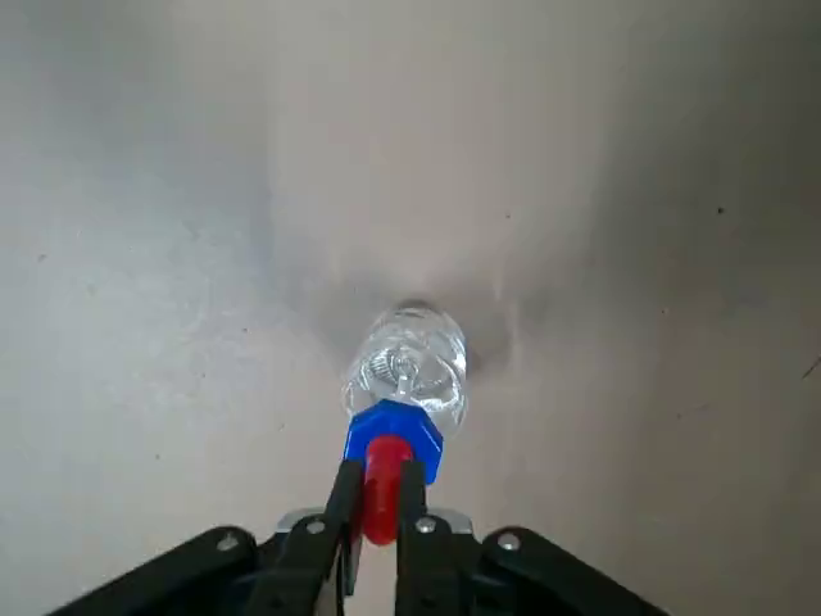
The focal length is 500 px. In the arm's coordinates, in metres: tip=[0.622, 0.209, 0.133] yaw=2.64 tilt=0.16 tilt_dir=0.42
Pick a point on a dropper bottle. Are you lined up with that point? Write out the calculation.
Dropper bottle: pixel (404, 374)
Going straight down, the gripper lands at: (385, 484)
Error right in the picture: about -0.001 m
Error up in the picture: about 0.013 m
Picture right, in the arm's axes = (cos(yaw), sin(yaw)) = (cos(2.64), sin(2.64)) = (-0.877, 0.481)
Picture up, in the arm's axes = (-sin(yaw), cos(yaw)) = (-0.481, -0.877)
Move = error right * picture right + error up * picture up = -0.001 * (-0.877, 0.481) + 0.013 * (-0.481, -0.877) = (-0.005, -0.012) m
Goal = tip + move = (0.622, 0.209) + (-0.005, -0.012) = (0.617, 0.197) m
Length of the move = sqrt((-0.005)^2 + (-0.012)^2) = 0.013 m
Lined up (within 0.02 m)? 0.013 < 0.02, so yes
